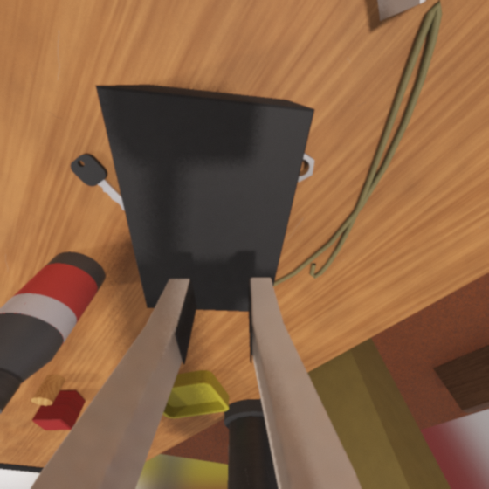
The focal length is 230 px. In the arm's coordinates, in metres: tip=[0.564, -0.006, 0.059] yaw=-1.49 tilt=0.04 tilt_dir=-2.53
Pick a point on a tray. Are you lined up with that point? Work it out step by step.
Tray: pixel (196, 396)
Spot straight below the gripper: (224, 256)
Error right in the image ≈ -0.064 m
Error up in the image ≈ -0.311 m
Image right, in the arm's axes = (cos(yaw), sin(yaw)) = (cos(-1.49), sin(-1.49)) = (0.081, -0.997)
Image up, in the arm's axes = (-sin(yaw), cos(yaw)) = (0.997, 0.081)
Move = error right × image right + error up × image up = -0.064 × (0.081, -0.997) + (-0.311) × (0.997, 0.081) = (-0.315, 0.039) m
Target = tip + move = (0.564, -0.006) + (-0.315, 0.039) = (0.249, 0.033) m
Distance to move = √((-0.315)² + 0.039²) = 0.317 m
Lined up (within 0.02 m)? 0.317 ≥ 0.02, so no
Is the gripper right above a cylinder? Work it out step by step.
Cylinder: pixel (48, 389)
Spot straight below the gripper: (224, 256)
Error right in the image ≈ -0.239 m
Error up in the image ≈ -0.239 m
Image right, in the arm's axes = (cos(yaw), sin(yaw)) = (cos(-1.49), sin(-1.49)) = (0.081, -0.997)
Image up, in the arm's axes = (-sin(yaw), cos(yaw)) = (0.997, 0.081)
Move = error right × image right + error up × image up = -0.239 × (0.081, -0.997) + (-0.239) × (0.997, 0.081) = (-0.258, 0.219) m
Target = tip + move = (0.564, -0.006) + (-0.258, 0.219) = (0.306, 0.213) m
Distance to move = √((-0.258)² + 0.219²) = 0.338 m
Lined up (within 0.02 m)? 0.338 ≥ 0.02, so no
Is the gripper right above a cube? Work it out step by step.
Cube: pixel (60, 411)
Spot straight below the gripper: (224, 256)
Error right in the image ≈ -0.238 m
Error up in the image ≈ -0.282 m
Image right, in the arm's axes = (cos(yaw), sin(yaw)) = (cos(-1.49), sin(-1.49)) = (0.081, -0.997)
Image up, in the arm's axes = (-sin(yaw), cos(yaw)) = (0.997, 0.081)
Move = error right × image right + error up × image up = -0.238 × (0.081, -0.997) + (-0.282) × (0.997, 0.081) = (-0.300, 0.214) m
Target = tip + move = (0.564, -0.006) + (-0.300, 0.214) = (0.264, 0.208) m
Distance to move = √((-0.300)² + 0.214²) = 0.369 m
Lined up (within 0.02 m)? 0.369 ≥ 0.02, so no
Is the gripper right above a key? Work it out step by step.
Key: pixel (94, 175)
Spot straight below the gripper: (224, 256)
Error right in the image ≈ -0.086 m
Error up in the image ≈ 0.027 m
Image right, in the arm's axes = (cos(yaw), sin(yaw)) = (cos(-1.49), sin(-1.49)) = (0.081, -0.997)
Image up, in the arm's axes = (-sin(yaw), cos(yaw)) = (0.997, 0.081)
Move = error right × image right + error up × image up = -0.086 × (0.081, -0.997) + 0.027 × (0.997, 0.081) = (0.020, 0.088) m
Target = tip + move = (0.564, -0.006) + (0.020, 0.088) = (0.584, 0.082) m
Distance to move = √(0.020² + 0.088²) = 0.090 m
Lined up (within 0.02 m)? 0.090 ≥ 0.02, so no
